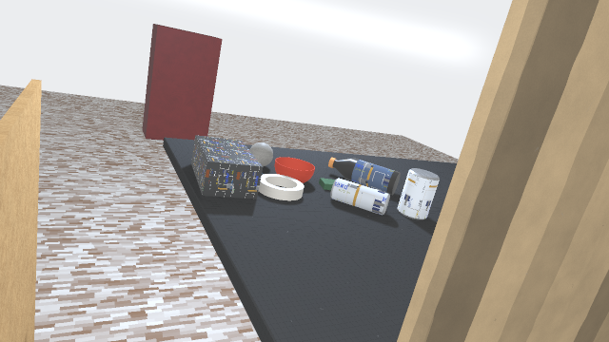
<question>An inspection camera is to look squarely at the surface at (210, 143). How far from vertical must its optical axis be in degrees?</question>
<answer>0</answer>
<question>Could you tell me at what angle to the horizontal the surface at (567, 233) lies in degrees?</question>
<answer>90</answer>
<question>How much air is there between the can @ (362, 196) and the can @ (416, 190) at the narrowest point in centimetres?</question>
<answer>4</answer>
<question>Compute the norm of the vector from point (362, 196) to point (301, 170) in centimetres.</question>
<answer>17</answer>
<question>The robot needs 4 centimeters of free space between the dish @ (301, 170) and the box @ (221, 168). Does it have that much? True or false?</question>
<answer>true</answer>
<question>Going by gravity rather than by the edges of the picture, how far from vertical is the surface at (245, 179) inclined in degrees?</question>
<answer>0</answer>
